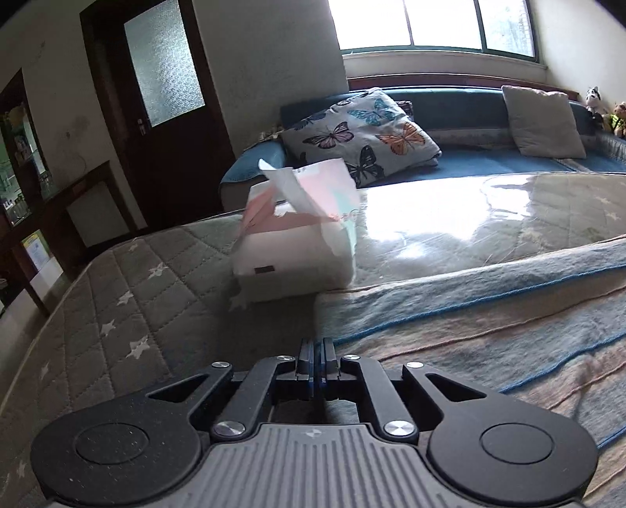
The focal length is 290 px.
<question>how about the spot at pixel 448,231, is it farther than 10 cm from the camera
(Y/N)</question>
<answer>Y</answer>
<question>How far apart, point to point, are the spot at pixel 125,249 and the spot at pixel 455,141?</question>
<answer>169.2 cm</answer>
<question>Could you tell me how far apart the spot at pixel 531,136 and the spot at pixel 292,363 really are?</question>
<answer>197.5 cm</answer>
<question>I want the one farther from the camera, the spot at pixel 125,249 or the spot at pixel 486,303.</question>
<answer>The spot at pixel 125,249</answer>
<question>what depth is the spot at pixel 455,141 at</question>
<answer>142.7 cm</answer>
<question>Please verify whether the lens is less than 240 cm from the spot at pixel 531,136. (Y/N)</question>
<answer>Y</answer>
<question>Is the spot at pixel 292,363 out past 20 cm from the camera? (Y/N)</question>
<answer>N</answer>
